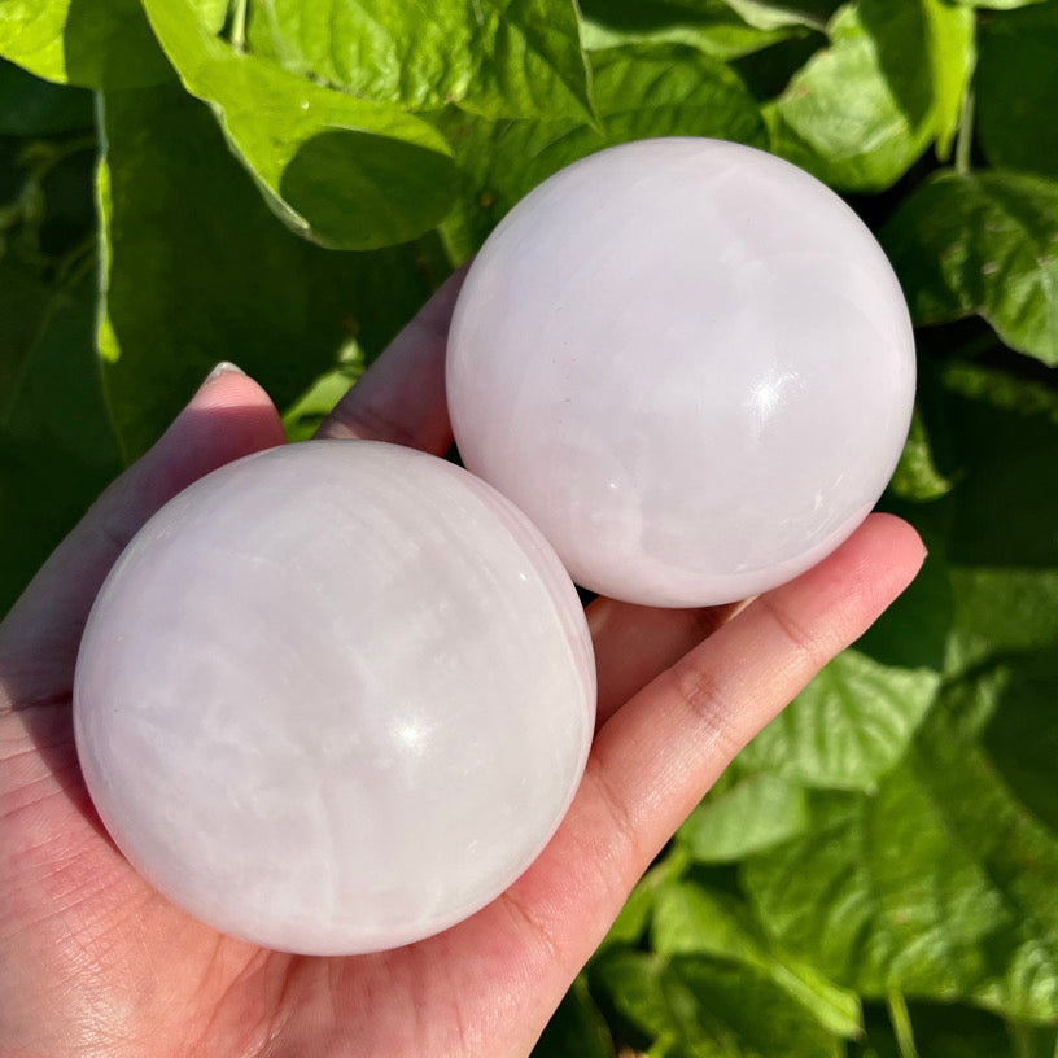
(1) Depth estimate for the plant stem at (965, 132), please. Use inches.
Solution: 12.8 in
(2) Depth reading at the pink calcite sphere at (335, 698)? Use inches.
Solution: 9.4 in
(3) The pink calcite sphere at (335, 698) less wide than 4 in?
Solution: Yes
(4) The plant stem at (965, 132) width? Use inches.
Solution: 0.1 in
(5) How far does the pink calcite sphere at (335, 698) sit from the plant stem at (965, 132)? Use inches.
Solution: 6.6 in
